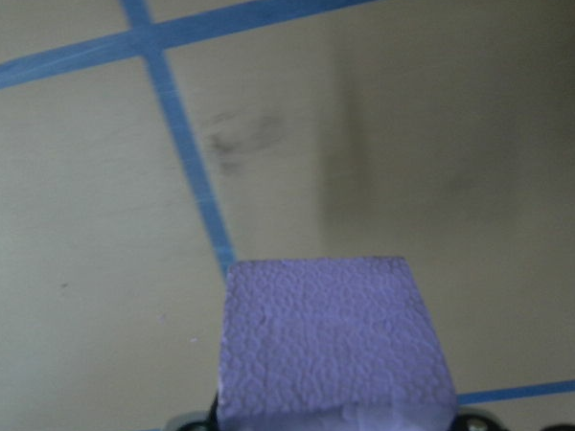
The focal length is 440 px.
### Relative to the camera, is point x=230, y=415 farther off than point x=548, y=81?
1: No
2: Yes
1

### Give me the range from the camera to point x=257, y=274.
1: 142 millimeters
2: 224 millimeters
1

### Work out how far point x=548, y=81 is from point x=230, y=415.
1: 388 millimeters
2: 180 millimeters
3: 83 millimeters
4: 39 millimeters
2

### So which is further, point x=427, y=396 or point x=442, y=291?
1: point x=427, y=396
2: point x=442, y=291
2

### How far is point x=490, y=33 located from point x=427, y=396?
1: 688 millimeters
2: 143 millimeters
3: 314 millimeters
4: 1507 millimeters
2

### Between point x=442, y=291 and point x=243, y=117, what's the distance?
1: 140 millimeters
2: 76 millimeters
1

### Find the distance between point x=490, y=33 and the camera.
1: 19 millimeters
2: 40 millimeters
3: 177 millimeters
4: 84 millimeters
3

